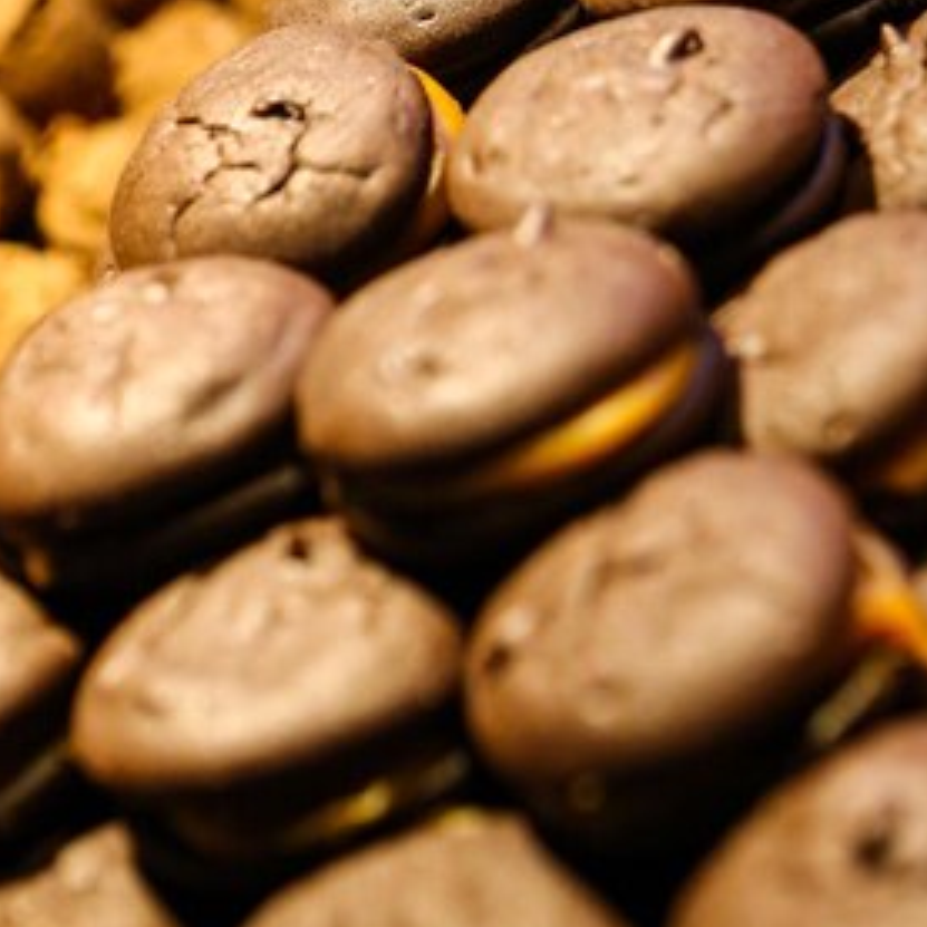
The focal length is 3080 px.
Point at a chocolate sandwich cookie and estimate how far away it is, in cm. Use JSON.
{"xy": [687, 650], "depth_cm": 32.0}
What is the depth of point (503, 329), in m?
0.336
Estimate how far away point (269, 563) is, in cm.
34.6
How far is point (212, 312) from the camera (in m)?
0.356
